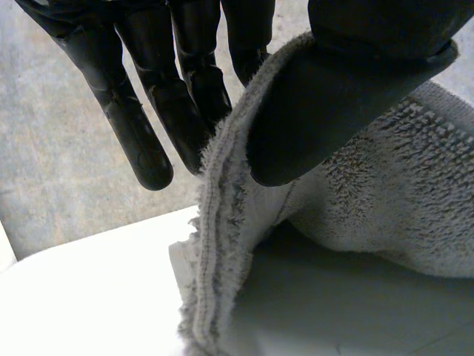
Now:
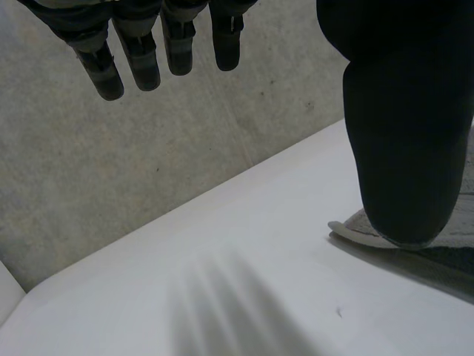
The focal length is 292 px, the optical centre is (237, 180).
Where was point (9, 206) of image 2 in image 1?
[22, 171]
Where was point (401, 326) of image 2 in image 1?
out of view
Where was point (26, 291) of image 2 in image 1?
[17, 259]
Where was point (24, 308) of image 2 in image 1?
[11, 275]
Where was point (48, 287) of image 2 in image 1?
[40, 259]
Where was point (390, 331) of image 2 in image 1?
out of view
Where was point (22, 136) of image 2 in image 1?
[52, 106]
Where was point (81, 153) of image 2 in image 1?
[104, 135]
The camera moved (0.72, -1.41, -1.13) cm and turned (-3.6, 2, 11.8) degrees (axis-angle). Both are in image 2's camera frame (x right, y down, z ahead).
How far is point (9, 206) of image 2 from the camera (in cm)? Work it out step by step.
Same point in image 1: (22, 171)
Lens distortion: small
With the camera's turn undone = (22, 171) rotated by (3.6, -2, -11.8) degrees = (7, 199)
Shift in y = 199 - 206 = -7 px, too small to triangulate
Estimated depth: about 57.7 cm
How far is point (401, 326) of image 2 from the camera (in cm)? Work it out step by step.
Same point in image 1: out of view, so can't triangulate
Estimated depth: about 17.9 cm
